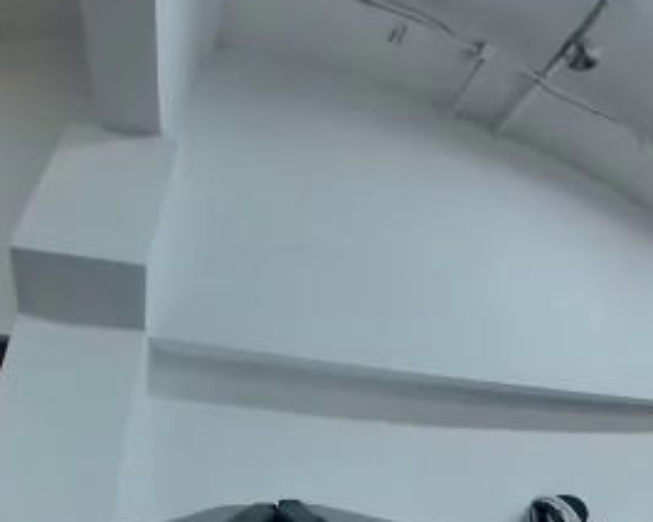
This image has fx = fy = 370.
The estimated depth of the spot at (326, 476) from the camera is 42in.
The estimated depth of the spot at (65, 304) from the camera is 35in.
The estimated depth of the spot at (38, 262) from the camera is 33in.
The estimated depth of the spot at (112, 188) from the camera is 39in.
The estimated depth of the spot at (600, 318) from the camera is 65in.
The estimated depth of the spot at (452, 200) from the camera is 66in.
